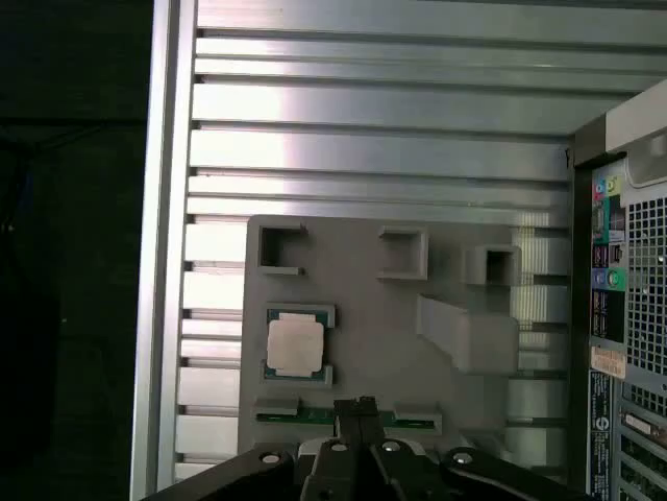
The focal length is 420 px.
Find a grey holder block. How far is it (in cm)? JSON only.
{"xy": [480, 341], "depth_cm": 19.8}
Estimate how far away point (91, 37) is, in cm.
120.2
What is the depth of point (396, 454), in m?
0.111
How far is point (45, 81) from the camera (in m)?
1.201
